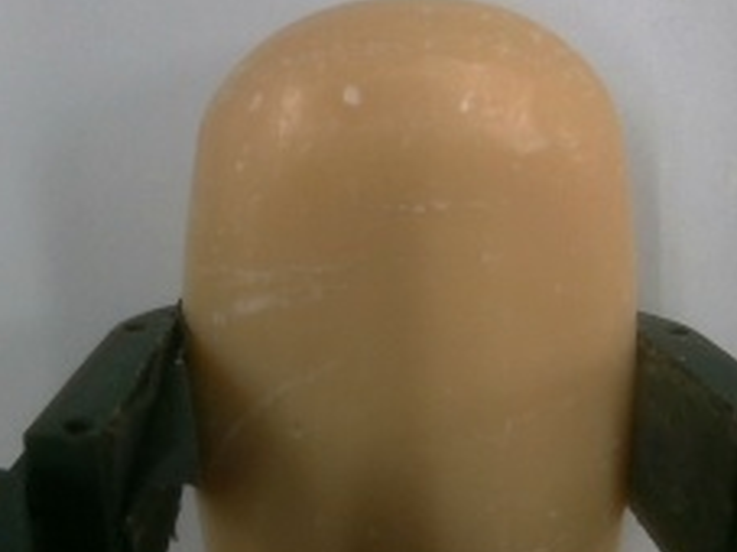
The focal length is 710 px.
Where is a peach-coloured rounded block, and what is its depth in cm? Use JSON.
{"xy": [407, 300], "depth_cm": 7.3}
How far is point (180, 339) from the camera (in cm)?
8.6
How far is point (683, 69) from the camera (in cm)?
10.1
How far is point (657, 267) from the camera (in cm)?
10.5
